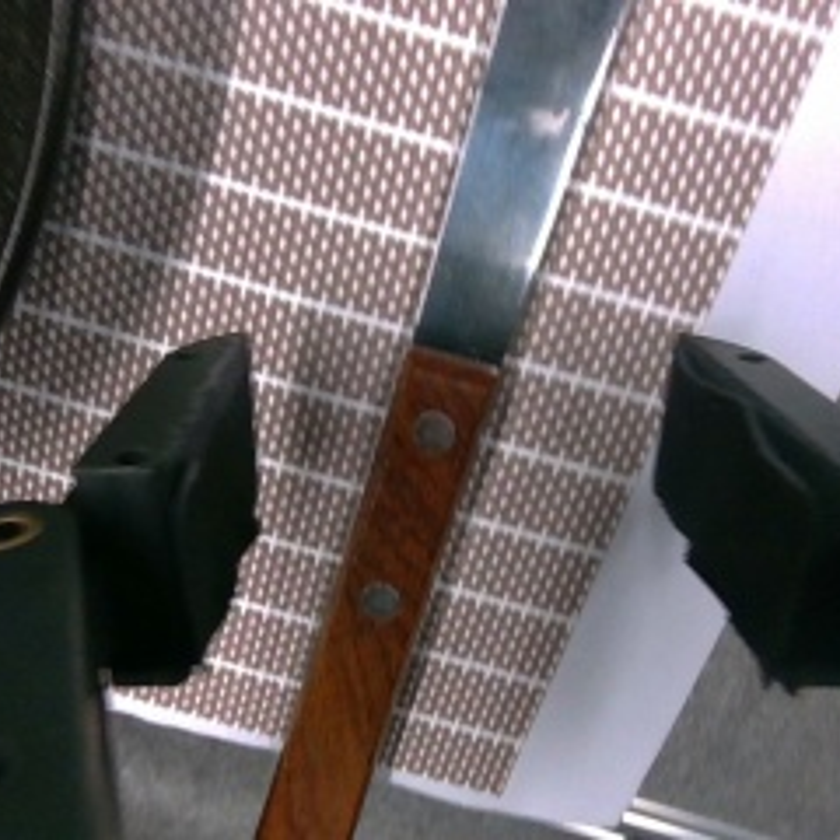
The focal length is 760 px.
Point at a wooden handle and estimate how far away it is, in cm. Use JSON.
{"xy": [446, 386], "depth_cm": 11.0}
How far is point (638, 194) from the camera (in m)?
0.103
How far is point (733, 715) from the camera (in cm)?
80.0
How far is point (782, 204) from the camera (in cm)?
10.3
